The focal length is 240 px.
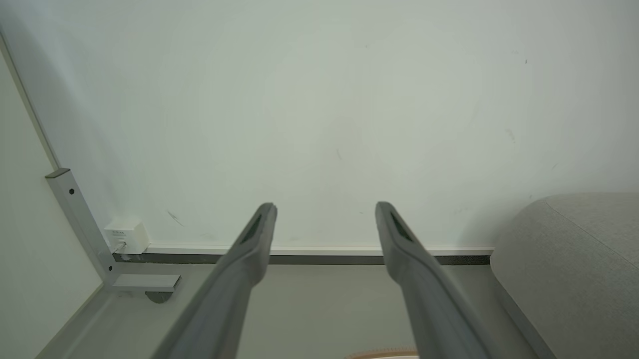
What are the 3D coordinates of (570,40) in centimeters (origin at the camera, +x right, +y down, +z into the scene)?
(55.0, -33.0, 49.9)

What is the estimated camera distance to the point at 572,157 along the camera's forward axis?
628 millimetres

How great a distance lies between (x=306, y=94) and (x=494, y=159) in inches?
20.21

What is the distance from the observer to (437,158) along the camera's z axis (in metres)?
0.630

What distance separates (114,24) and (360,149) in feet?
1.985

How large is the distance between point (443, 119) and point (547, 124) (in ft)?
0.901

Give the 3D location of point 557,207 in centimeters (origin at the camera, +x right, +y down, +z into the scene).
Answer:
(50.7, 3.7, 50.1)

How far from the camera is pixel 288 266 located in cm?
78.3

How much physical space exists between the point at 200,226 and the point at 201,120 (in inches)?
12.58

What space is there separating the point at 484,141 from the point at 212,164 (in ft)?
2.293

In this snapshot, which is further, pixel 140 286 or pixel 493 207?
pixel 493 207

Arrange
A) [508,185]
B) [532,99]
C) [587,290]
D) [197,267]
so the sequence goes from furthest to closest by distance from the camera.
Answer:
[197,267], [508,185], [532,99], [587,290]

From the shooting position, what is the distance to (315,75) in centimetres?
53.7

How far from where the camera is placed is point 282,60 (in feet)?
1.714

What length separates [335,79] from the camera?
21.30 inches

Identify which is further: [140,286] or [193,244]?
[193,244]

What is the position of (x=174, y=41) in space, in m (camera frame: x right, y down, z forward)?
(-0.310, -0.317, 0.502)

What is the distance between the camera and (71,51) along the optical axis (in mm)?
503

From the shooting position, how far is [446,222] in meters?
0.726

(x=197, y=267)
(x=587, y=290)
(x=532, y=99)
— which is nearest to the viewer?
(x=587, y=290)

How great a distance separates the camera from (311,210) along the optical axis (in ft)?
2.300

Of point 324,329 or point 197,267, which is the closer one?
point 324,329

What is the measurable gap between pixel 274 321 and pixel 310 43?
66.1cm
